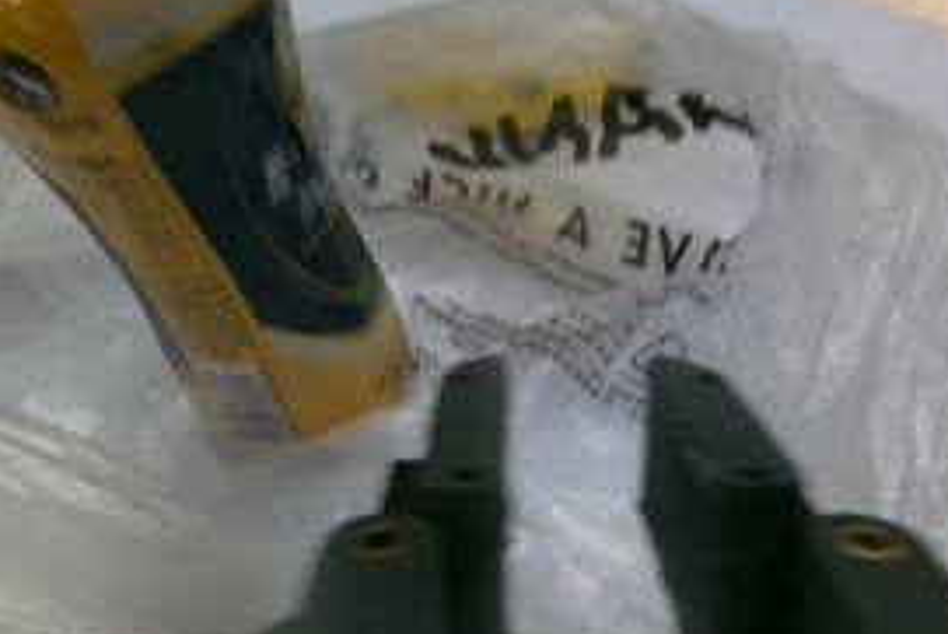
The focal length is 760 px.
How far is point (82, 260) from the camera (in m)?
0.26
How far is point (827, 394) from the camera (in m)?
0.18
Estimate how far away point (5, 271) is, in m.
0.26
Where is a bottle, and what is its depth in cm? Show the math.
Location: (208, 183)
Endpoints: (84, 224), (297, 64)
Span in the image = sqrt((297 - 84)^2 + (224 - 64)^2) = 266 px
True span ≈ 5.1 cm
Distance = focal length * true span / span in the image = 760 * 5.1 / 266 = 14.6 cm
